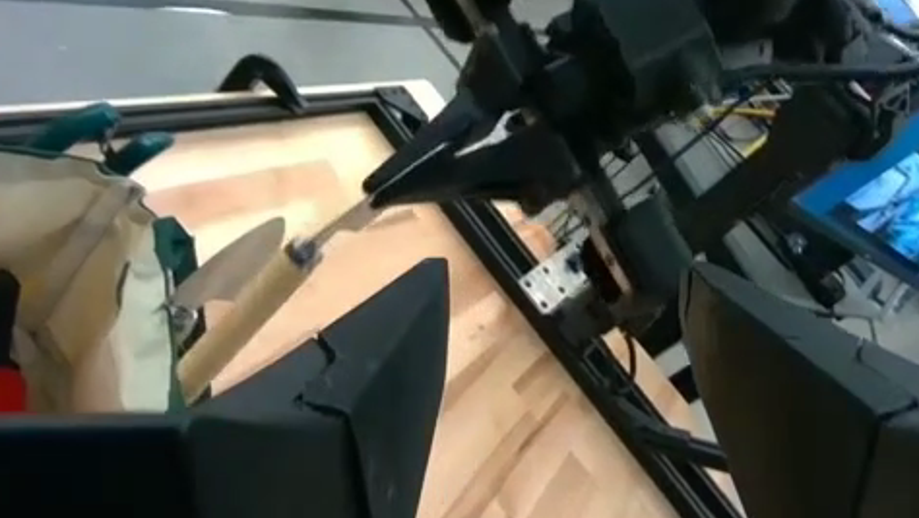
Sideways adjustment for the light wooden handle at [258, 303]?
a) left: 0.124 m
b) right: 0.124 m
a
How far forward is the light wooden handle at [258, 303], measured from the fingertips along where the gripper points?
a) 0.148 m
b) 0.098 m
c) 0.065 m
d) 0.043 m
a
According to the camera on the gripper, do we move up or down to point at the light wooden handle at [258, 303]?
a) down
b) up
a
